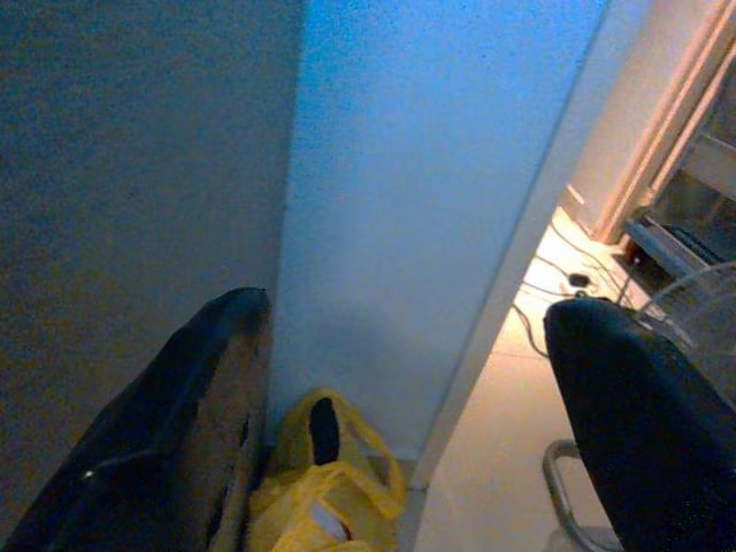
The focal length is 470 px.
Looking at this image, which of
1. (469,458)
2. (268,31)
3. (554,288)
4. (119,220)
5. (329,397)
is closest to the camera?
(119,220)

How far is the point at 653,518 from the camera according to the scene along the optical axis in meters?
0.07

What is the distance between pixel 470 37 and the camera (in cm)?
43.6

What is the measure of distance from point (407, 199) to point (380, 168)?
0.05 metres

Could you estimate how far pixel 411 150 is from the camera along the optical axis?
1.635 feet

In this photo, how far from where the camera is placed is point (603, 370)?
3.14 inches

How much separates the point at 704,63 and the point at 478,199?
134.1 centimetres

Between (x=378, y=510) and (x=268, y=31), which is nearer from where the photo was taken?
(x=268, y=31)

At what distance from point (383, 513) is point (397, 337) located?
231mm

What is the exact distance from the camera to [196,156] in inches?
8.21

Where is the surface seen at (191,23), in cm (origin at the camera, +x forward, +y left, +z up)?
(17.7, 6.9, 9.6)

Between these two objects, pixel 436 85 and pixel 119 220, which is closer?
pixel 119 220

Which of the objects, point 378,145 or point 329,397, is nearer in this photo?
point 378,145

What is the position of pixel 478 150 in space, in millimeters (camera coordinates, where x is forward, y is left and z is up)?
(499, -113, 133)

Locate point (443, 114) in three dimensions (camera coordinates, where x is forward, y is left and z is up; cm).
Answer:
(47.7, -7.2, 16.3)

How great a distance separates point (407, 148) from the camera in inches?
19.59

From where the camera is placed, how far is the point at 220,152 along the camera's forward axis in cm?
24.4

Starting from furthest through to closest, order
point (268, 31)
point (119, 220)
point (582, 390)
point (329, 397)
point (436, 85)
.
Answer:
point (329, 397), point (436, 85), point (268, 31), point (119, 220), point (582, 390)

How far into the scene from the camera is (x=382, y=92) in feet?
1.52

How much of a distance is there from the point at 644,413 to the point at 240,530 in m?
0.58

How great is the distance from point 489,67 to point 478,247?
0.676ft

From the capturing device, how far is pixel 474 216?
1.790 ft

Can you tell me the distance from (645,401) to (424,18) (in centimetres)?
43.8
